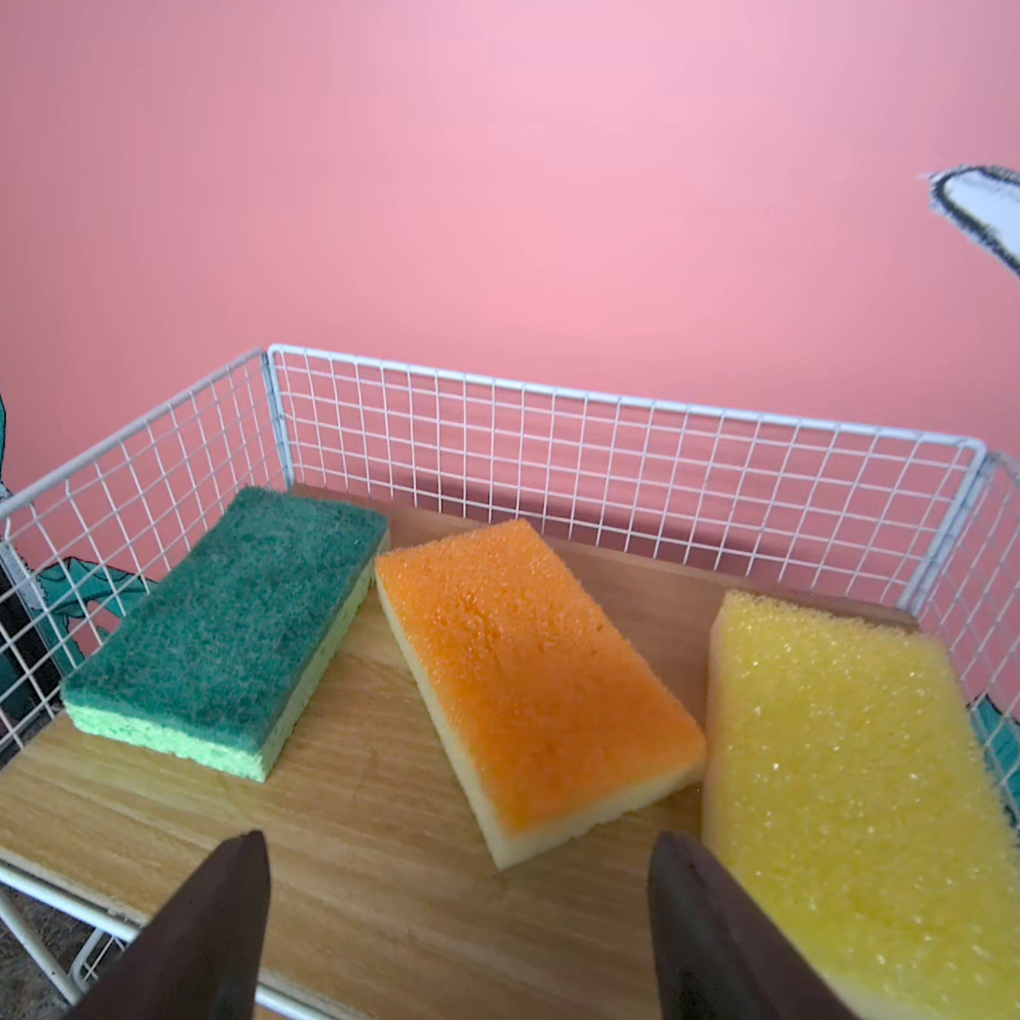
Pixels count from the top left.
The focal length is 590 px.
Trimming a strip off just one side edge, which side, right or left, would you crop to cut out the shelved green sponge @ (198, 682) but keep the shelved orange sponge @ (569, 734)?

Left.

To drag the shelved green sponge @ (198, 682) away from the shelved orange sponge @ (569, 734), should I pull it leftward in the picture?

Yes.

